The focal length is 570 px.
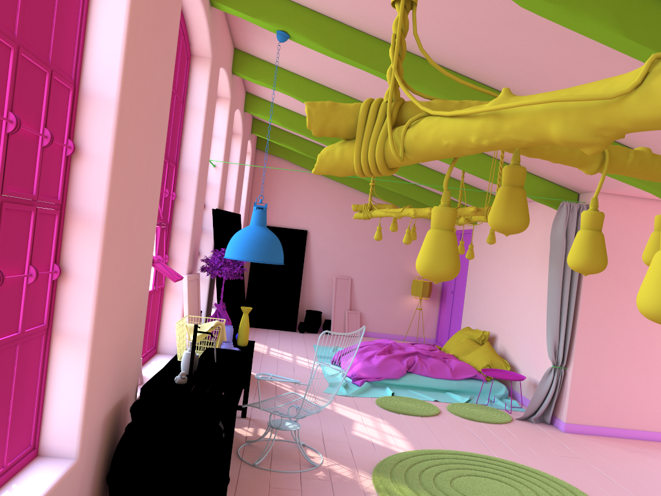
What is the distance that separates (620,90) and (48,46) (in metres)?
2.35

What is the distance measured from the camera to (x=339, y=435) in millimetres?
5828

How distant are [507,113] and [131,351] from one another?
122 inches

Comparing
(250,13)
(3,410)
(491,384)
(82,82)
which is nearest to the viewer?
(3,410)

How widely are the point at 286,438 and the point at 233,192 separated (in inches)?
185

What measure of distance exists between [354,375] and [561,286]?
3.08m

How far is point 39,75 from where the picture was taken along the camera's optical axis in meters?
2.38

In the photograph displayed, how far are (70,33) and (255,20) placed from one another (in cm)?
253

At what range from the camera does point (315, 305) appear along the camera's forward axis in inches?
500

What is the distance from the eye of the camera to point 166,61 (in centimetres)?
361

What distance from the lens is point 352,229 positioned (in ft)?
41.8

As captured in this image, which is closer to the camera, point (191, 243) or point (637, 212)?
point (191, 243)

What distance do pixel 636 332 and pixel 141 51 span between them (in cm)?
647

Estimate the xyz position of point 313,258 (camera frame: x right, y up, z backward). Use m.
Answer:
(-0.38, -0.09, -12.68)

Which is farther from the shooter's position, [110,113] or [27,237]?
[110,113]

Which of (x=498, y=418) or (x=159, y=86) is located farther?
(x=498, y=418)

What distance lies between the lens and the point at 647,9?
303cm

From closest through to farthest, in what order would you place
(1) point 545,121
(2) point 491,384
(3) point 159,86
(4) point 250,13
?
(1) point 545,121
(3) point 159,86
(4) point 250,13
(2) point 491,384

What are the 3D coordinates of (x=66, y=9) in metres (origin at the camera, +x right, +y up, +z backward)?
(-1.19, 1.11, -2.58)

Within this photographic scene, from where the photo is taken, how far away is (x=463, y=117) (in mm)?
1181

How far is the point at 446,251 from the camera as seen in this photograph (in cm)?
128

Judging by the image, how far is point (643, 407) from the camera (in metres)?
7.00

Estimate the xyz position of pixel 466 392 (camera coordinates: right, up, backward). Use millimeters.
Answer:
(1972, -2008, -8309)
